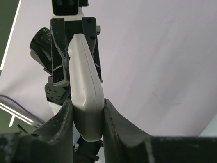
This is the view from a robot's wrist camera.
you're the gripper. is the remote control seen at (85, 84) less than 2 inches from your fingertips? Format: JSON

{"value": true}

